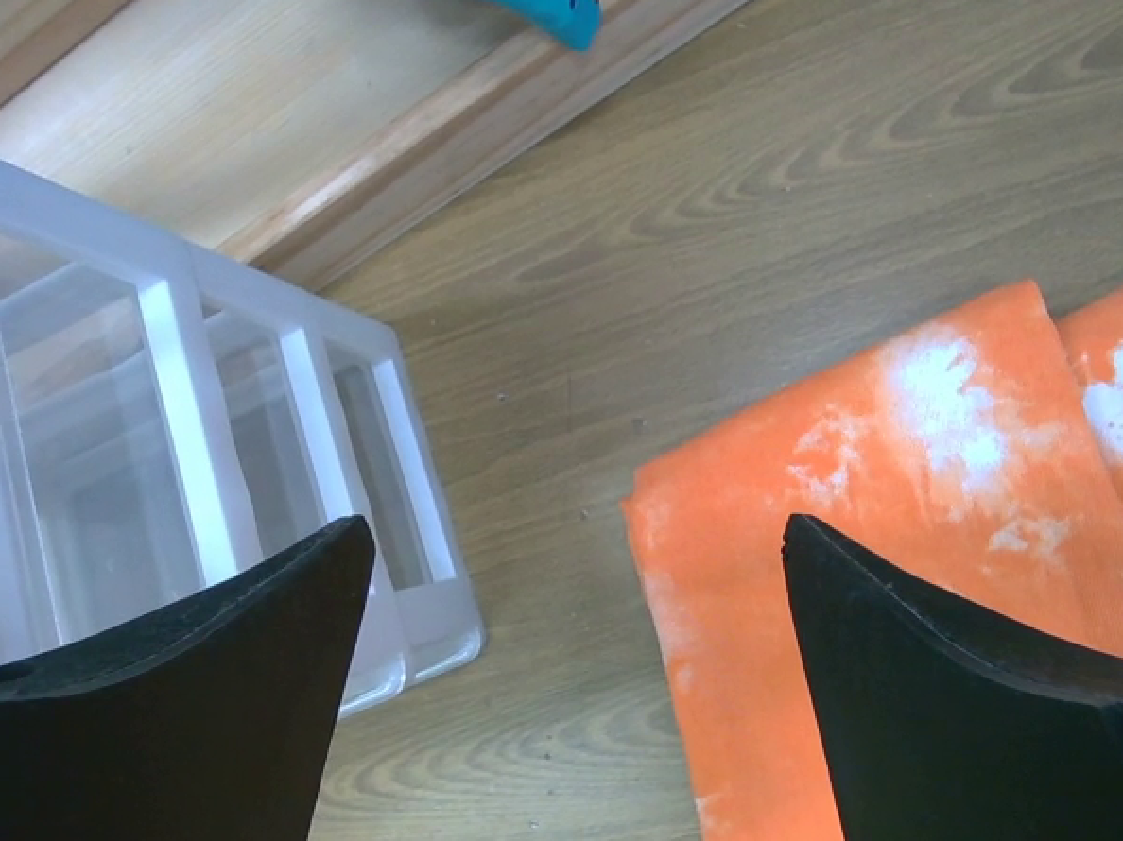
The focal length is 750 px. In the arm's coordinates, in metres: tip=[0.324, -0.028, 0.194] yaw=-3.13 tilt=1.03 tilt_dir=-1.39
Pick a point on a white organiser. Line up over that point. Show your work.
White organiser: pixel (197, 412)
Spot straight below the gripper: (689, 534)
Error right in the image ≈ -0.123 m
Error up in the image ≈ 0.036 m
Image right, in the arm's axes = (cos(yaw), sin(yaw)) = (cos(-3.13), sin(-3.13)) = (-1.000, -0.012)
Image up, in the arm's axes = (-sin(yaw), cos(yaw)) = (0.012, -1.000)
Move = error right × image right + error up × image up = -0.123 × (-1.000, -0.012) + 0.036 × (0.012, -1.000) = (0.123, -0.035) m
New position = tip + move = (0.324, -0.028) + (0.123, -0.035) = (0.447, -0.063) m
Length of the move = √(0.123² + (-0.035)²) = 0.128 m
Lined up before moving (within 0.02 m)? 0.128 ≥ 0.02, so no
